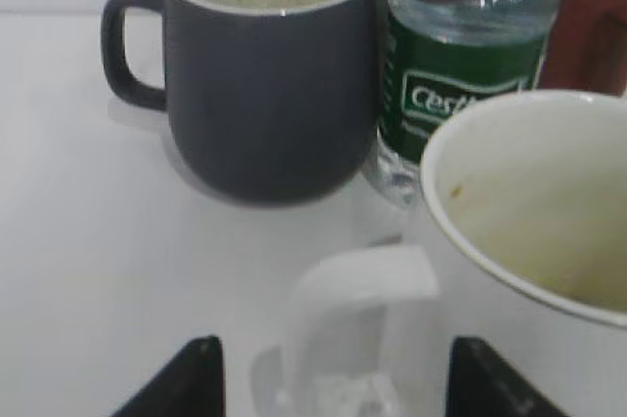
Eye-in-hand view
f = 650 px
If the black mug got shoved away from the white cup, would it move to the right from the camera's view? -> no
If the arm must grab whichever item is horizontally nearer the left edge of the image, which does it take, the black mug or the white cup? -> the black mug
